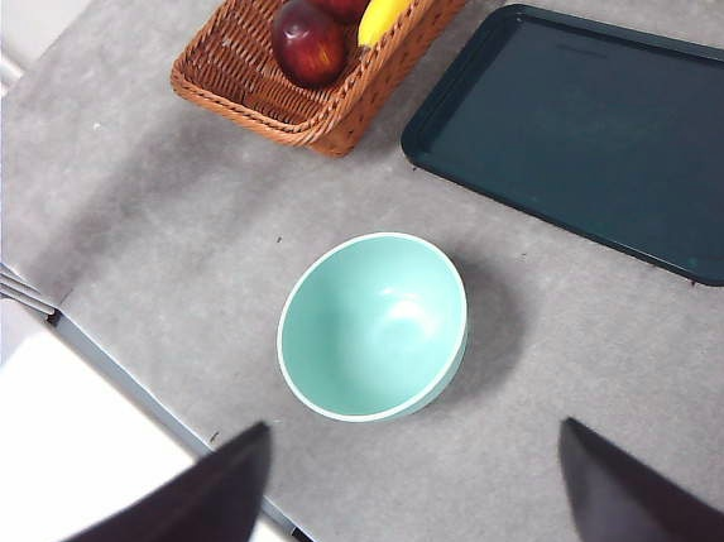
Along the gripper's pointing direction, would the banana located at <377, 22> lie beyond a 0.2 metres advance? Yep.
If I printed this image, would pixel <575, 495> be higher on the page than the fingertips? Nope.
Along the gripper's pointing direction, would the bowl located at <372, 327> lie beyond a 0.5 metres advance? Nope.
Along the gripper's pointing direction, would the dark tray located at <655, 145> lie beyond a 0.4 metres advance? Nope.
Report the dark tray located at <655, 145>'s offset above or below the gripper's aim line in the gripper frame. Up by 0.031 metres.
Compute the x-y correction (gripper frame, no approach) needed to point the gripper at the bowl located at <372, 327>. Left by 0.029 metres, down by 0.085 metres.
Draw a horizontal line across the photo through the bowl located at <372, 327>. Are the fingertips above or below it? Below.
